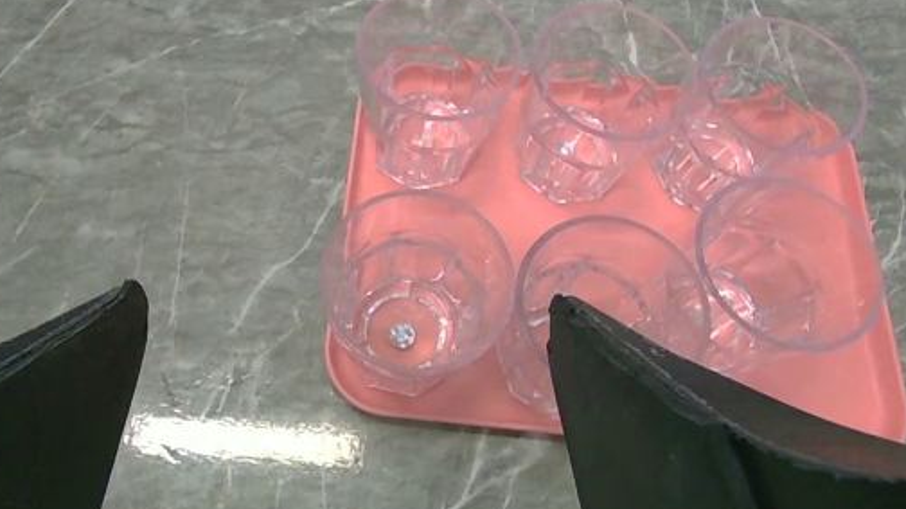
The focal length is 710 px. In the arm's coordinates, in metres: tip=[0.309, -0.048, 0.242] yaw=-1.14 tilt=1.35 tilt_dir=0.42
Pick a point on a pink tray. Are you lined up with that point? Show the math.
Pink tray: at (852, 385)
Spot straight below the gripper: (337, 466)
Gap right in the image ≈ 0.277 m
Gap up in the image ≈ 0.043 m
Image right, in the arm's axes = (cos(yaw), sin(yaw)) = (cos(-1.14), sin(-1.14)) = (0.418, -0.909)
Image up, in the arm's axes = (-sin(yaw), cos(yaw)) = (0.909, 0.418)
Move = gap right · image right + gap up · image up = 0.277 · (0.418, -0.909) + 0.043 · (0.909, 0.418) = (0.155, -0.234) m
Target = tip + move = (0.309, -0.048) + (0.155, -0.234) = (0.464, -0.282) m
Distance to move = √(0.155² + (-0.234)²) = 0.281 m
Lined up (within 0.02 m)? 0.281 ≥ 0.02, so no
